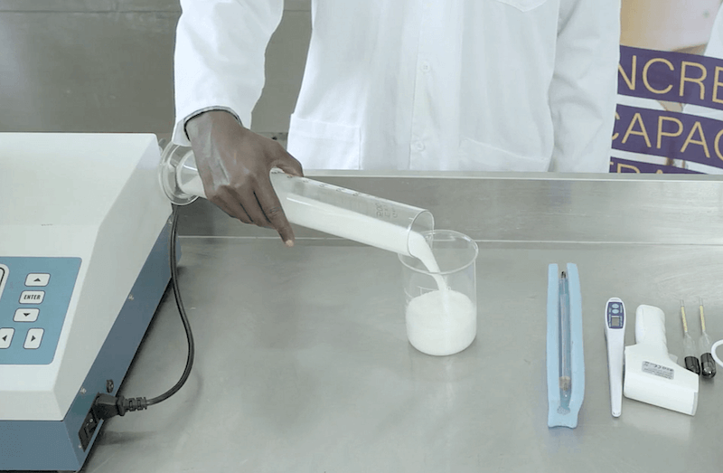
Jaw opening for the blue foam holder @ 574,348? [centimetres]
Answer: 3.8 cm
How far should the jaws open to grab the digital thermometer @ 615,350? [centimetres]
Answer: 1.9 cm
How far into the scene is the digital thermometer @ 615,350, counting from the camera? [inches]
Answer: 47.1 in
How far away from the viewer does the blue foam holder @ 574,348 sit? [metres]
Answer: 1.174 m
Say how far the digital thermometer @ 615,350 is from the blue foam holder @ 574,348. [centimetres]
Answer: 5.7 cm
